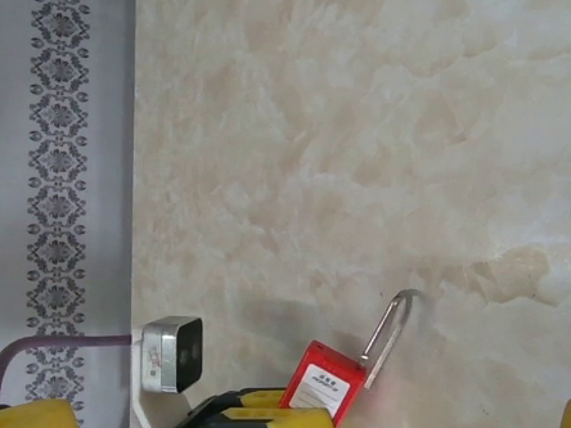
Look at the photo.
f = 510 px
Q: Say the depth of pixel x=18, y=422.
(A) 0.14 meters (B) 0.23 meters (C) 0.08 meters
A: (C)
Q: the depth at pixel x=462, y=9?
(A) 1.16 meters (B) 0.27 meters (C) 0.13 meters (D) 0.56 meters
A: (B)
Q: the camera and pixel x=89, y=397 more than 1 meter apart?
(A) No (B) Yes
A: (A)
